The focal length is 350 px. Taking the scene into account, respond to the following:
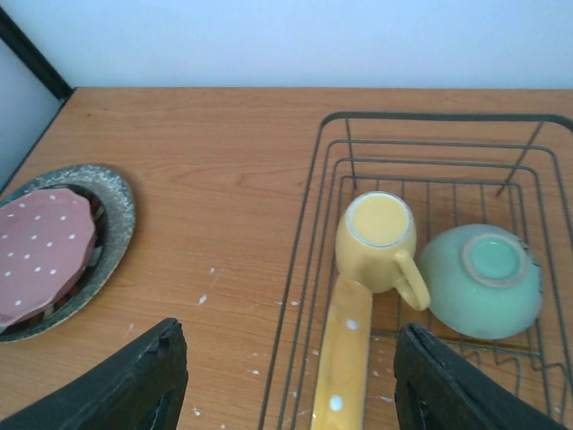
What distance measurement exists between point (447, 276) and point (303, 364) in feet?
0.560

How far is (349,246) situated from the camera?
1.052ft

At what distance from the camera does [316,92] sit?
582 millimetres

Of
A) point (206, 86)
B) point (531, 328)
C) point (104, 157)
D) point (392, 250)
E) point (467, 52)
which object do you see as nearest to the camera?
point (392, 250)

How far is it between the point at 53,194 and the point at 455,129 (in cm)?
58.6

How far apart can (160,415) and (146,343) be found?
0.76 inches

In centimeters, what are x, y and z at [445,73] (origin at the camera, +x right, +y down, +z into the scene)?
(23.9, -21.3, 52.3)

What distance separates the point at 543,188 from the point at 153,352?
1.629 ft

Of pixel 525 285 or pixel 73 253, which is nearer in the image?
pixel 525 285

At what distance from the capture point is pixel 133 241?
0.493 metres

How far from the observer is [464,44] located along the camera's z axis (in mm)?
480

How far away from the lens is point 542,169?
1.440ft

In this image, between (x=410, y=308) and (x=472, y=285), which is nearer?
(x=472, y=285)

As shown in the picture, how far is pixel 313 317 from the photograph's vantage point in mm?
396

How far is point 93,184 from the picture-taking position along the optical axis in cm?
54.7

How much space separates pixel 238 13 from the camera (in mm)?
515

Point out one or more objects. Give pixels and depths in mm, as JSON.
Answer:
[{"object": "pale green bowl", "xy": [480, 278], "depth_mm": 308}, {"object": "rack", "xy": [430, 117], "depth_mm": 373}, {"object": "yellow mug", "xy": [377, 238], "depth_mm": 302}, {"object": "orange-yellow plate", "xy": [345, 359], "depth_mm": 194}]

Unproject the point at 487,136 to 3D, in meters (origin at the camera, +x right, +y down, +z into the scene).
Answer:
(0.277, -0.109, 0.479)
